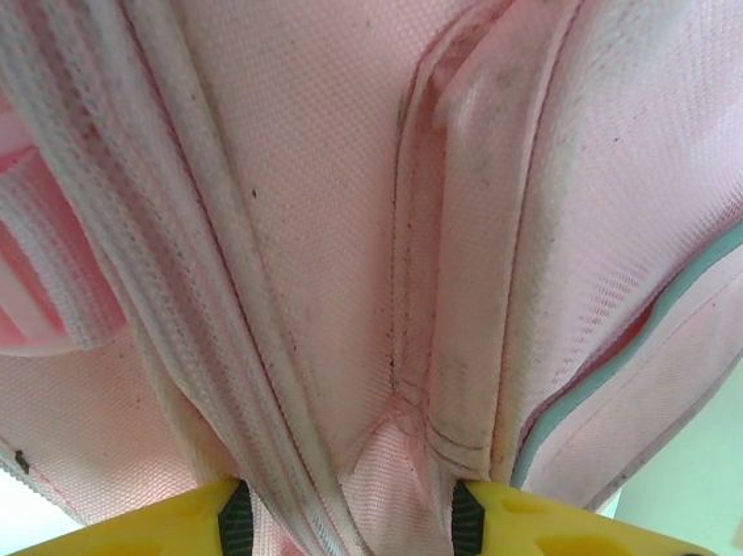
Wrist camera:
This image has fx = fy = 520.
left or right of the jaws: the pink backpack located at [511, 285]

Right, that's it.

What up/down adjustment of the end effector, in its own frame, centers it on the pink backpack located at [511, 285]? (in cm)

The pink backpack located at [511, 285] is 4.0cm up.

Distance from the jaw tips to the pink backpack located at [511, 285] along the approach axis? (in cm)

It's 0.7cm.

